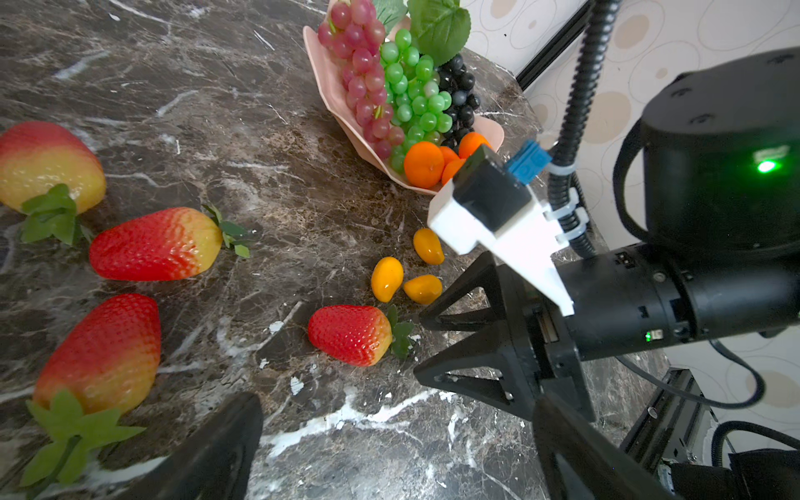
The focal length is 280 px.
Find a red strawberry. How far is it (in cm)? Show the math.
Location: (104, 363)
Endpoints: (91, 413), (106, 300)
Apparent span = sqrt((106 - 91)^2 + (413 - 300)^2) = 114 px
True span ≈ 5.1 cm
Depth = focal length * true span / apparent span = 280 * 5.1 / 114 = 12.5 cm
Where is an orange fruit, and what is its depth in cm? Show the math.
Location: (423, 163)
Endpoints: (404, 159), (443, 169)
Apparent span = sqrt((443 - 404)^2 + (169 - 159)^2) = 40 px
True span ≈ 4.1 cm
Depth = focal length * true span / apparent span = 280 * 4.1 / 40 = 28.7 cm
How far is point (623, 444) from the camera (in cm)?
35.2
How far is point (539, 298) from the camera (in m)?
0.164
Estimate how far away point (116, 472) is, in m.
0.135
